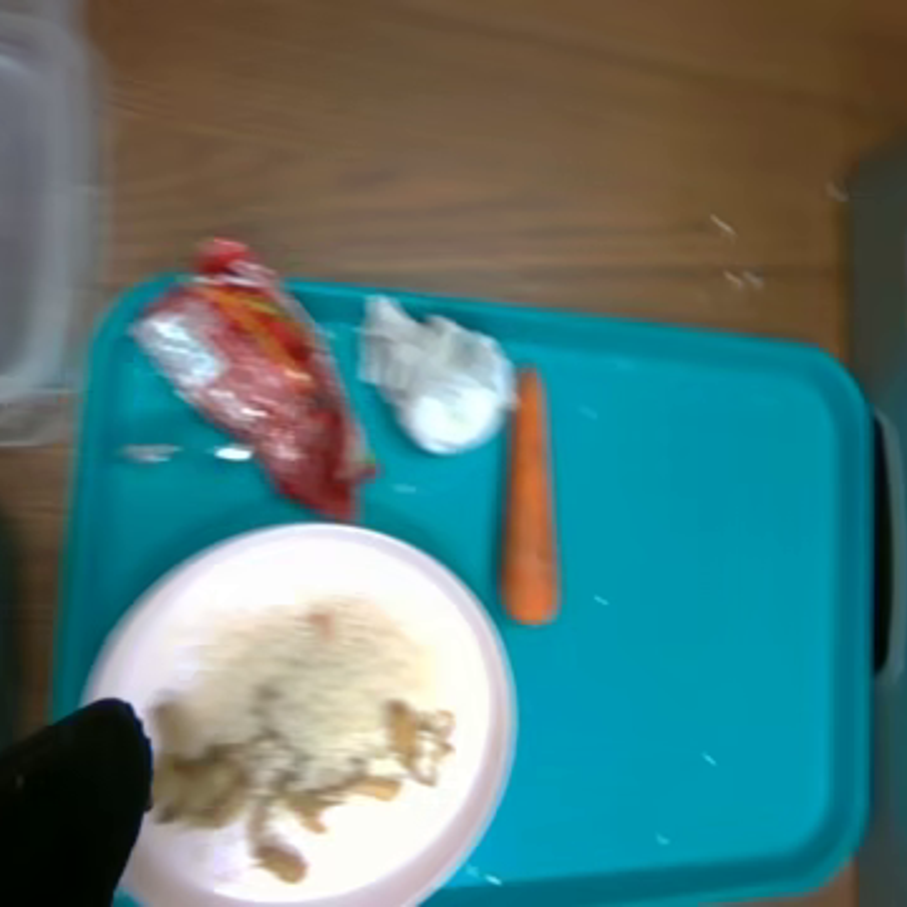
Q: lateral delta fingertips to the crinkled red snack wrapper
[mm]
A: left by 141
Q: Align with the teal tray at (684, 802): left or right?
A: right
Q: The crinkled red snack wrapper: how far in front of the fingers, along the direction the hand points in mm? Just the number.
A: 284
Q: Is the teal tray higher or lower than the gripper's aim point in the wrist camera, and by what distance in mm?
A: down by 290
